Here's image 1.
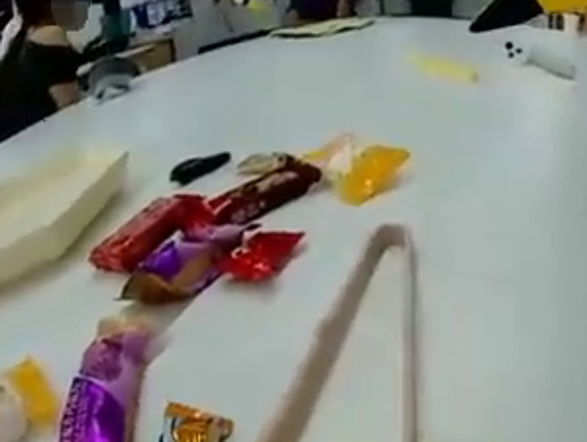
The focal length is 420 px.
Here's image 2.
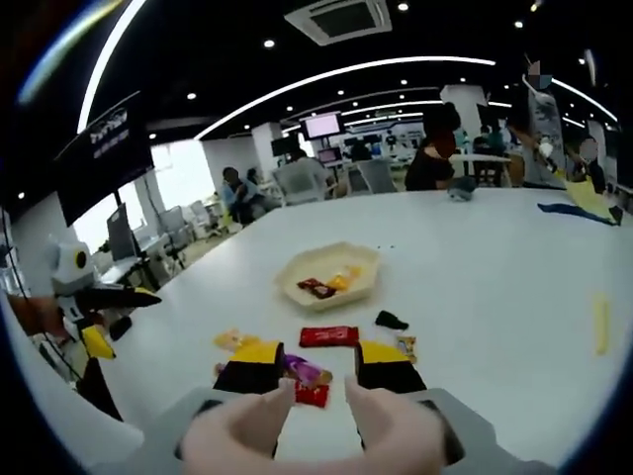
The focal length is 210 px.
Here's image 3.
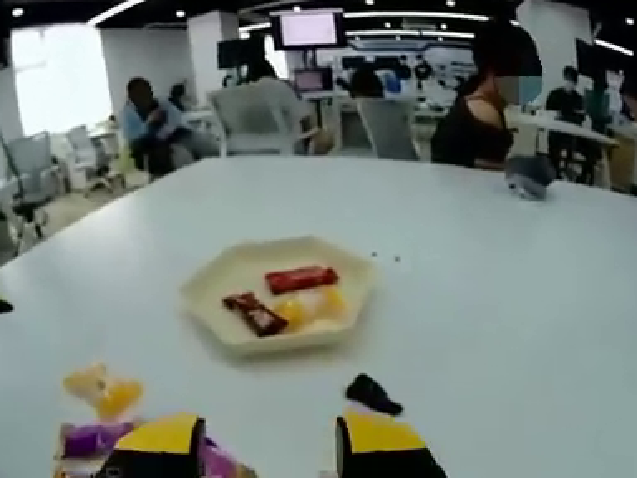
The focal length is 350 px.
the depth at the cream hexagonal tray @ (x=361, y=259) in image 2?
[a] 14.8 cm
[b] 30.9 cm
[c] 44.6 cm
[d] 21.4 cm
[c]
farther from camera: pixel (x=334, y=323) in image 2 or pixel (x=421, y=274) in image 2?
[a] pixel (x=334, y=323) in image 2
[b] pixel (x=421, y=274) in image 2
[b]
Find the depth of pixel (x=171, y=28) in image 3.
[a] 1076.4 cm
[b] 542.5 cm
[b]
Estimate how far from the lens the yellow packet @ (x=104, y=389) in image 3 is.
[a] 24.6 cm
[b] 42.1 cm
[a]
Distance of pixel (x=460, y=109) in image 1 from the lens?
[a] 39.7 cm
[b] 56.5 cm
[a]
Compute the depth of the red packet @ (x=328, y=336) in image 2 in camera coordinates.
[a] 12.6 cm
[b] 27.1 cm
[b]
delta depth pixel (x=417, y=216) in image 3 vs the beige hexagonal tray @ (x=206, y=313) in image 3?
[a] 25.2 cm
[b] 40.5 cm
[a]
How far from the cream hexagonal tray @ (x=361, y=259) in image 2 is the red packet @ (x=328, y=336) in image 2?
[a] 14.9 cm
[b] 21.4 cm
[b]
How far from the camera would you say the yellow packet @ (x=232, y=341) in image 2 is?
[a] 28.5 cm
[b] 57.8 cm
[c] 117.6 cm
[a]
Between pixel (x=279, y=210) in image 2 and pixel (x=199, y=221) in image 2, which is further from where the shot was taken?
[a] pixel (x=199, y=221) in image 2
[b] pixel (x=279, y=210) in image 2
[a]
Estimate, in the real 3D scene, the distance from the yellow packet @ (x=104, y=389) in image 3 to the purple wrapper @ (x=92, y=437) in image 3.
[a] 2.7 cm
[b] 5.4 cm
[b]
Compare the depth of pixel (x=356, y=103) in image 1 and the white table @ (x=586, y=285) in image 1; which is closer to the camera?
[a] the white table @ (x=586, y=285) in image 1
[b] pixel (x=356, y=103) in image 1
[a]
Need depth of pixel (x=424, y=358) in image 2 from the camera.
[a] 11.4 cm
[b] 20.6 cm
[b]
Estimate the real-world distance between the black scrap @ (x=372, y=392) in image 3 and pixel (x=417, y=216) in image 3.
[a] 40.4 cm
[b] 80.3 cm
[a]
